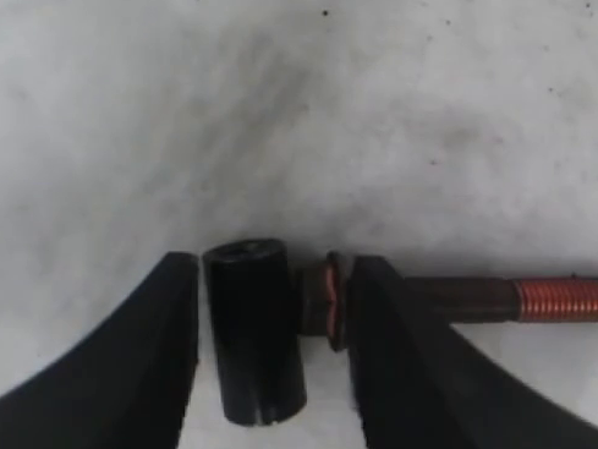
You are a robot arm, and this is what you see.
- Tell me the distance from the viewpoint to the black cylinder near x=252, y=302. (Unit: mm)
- 118 millimetres
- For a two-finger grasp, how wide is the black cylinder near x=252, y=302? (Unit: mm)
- 16 millimetres
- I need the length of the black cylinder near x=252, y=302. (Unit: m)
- 0.036 metres
